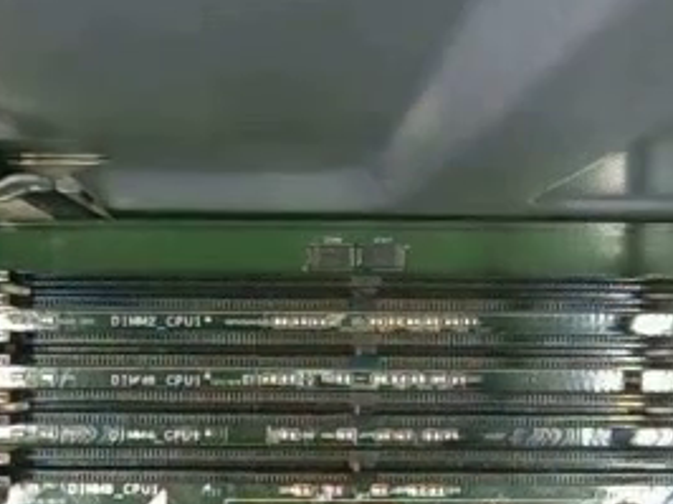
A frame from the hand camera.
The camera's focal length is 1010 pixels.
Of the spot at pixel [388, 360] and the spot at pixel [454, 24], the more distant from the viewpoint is the spot at pixel [388, 360].
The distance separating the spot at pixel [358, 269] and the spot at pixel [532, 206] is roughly 3.2 centimeters.
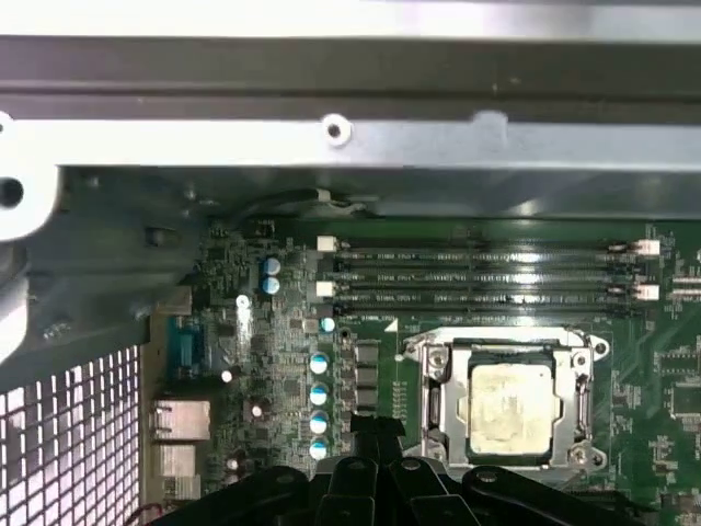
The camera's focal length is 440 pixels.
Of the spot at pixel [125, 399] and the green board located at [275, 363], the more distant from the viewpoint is the green board located at [275, 363].
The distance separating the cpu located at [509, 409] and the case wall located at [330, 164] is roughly 18.5 centimeters.
